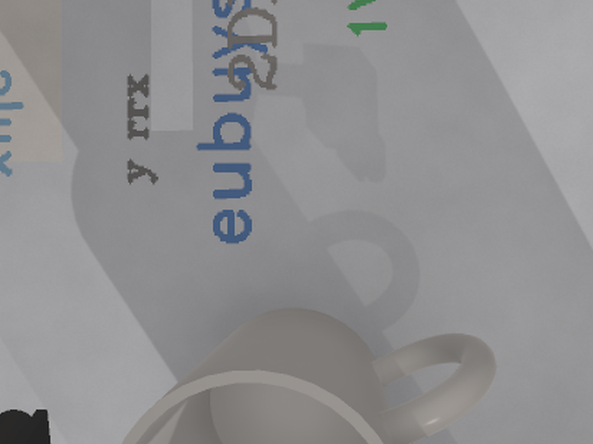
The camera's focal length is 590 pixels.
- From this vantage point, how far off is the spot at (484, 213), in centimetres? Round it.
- Around 23 cm.
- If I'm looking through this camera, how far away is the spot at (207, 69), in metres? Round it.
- It's 0.24 m away.
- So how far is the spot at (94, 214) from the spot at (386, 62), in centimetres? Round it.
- Estimated: 14 cm.
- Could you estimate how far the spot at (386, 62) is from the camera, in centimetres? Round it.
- 24 cm.
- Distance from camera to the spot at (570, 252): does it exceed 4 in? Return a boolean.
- True
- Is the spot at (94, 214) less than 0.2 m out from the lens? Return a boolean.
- False
